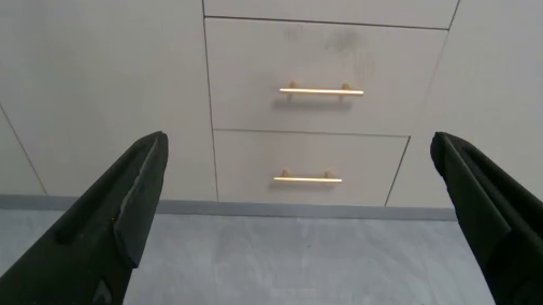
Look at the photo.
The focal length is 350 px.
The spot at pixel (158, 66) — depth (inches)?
23.1 in.

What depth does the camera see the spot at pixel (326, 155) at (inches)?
28.1 in.

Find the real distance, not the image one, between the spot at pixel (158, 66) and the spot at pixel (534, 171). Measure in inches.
31.7 in.

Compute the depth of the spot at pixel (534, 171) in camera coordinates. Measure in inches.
29.7 in.

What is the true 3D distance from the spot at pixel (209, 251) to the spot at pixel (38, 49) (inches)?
19.6 in.

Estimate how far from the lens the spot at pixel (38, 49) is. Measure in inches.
22.3 in.

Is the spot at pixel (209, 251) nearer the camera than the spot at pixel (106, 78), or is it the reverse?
The spot at pixel (106, 78).

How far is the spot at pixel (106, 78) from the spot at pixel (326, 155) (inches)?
16.9 in.

